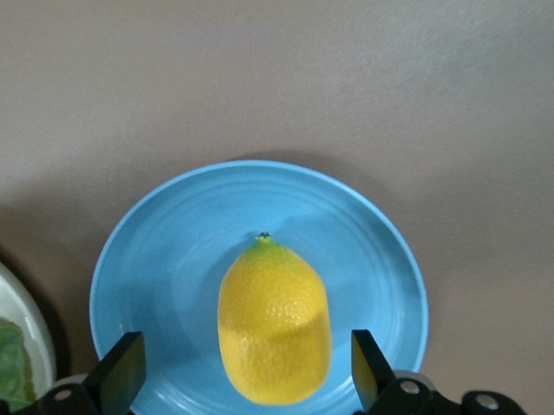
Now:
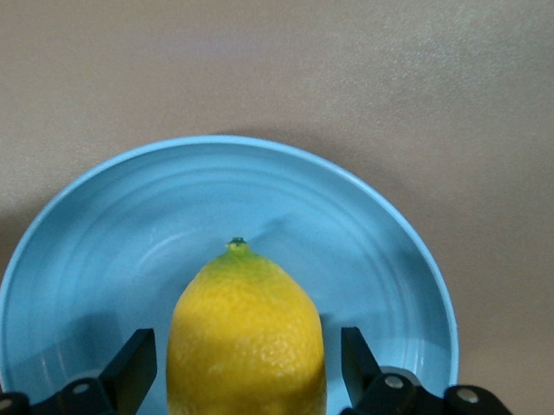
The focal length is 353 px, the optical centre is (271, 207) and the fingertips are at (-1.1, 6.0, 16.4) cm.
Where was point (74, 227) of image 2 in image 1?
[141, 229]
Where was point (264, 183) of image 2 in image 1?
[281, 192]
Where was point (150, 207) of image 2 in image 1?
[196, 212]
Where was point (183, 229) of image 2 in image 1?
[221, 227]
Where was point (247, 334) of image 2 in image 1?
[276, 297]
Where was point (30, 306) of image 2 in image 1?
[112, 286]
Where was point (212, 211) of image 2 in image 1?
[243, 212]
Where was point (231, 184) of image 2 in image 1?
[256, 193]
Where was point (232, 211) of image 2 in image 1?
[258, 212]
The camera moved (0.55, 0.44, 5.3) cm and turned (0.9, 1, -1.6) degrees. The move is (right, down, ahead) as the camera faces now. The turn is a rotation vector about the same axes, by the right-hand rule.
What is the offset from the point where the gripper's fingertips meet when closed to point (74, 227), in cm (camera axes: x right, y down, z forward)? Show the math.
In image 1: (141, 229)
Lens distortion: small
Without the rotation = (141, 229) rotated by (-0.9, -1, 1.6) degrees = (133, 231)
Parallax in x = 133 - 74 = 59 px
Pixels from centre = 133 - 271 = -138 px
Depth = (focal length · move right - pixels from centre · move ahead) / parallax = (353 · 0.55 - (-138) · 5.3) / 59 = (194.15 - (-731.4)) / 59 = 925.55 / 59 = 15.7 cm
Right of the camera = (x - centre x) · depth / focal length = (74 - 271) · 15.7 / 353 = -8.8 cm
Down from the camera = (y - centre y) · depth / focal length = (227 - 207) · 15.7 / 353 = 0.9 cm
Offset = (right, down, depth) - fingertips = (-8.8, 0.9, 15.7) - (-1.1, 6.0, 16.4) = (-7.7, -5.1, -0.7) cm
Is that point where the fingertips would close? no
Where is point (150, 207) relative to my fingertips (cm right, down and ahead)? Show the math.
In image 1: (196, 212)
Lens distortion: small
Without the rotation = (196, 212) rotated by (-0.9, -1, 1.6) degrees = (189, 215)
Parallax in x = 189 - 150 = 39 px
Pixels from centre = 189 - 271 = -82 px
Depth = (focal length · move right - pixels from centre · move ahead) / parallax = (353 · 0.55 - (-82) · 5.3) / 39 = (194.15 - (-434.6)) / 39 = 628.75 / 39 = 16.1 cm
Right of the camera = (x - centre x) · depth / focal length = (150 - 271) · 16.1 / 353 = -5.5 cm
Down from the camera = (y - centre y) · depth / focal length = (207 - 207) · 16.1 / 353 = 0.0 cm
Offset = (right, down, depth) - fingertips = (-5.5, 0.0, 16.1) - (-1.1, 6.0, 16.4) = (-4.4, -6.0, -0.3) cm
Is that point where the fingertips would close? no
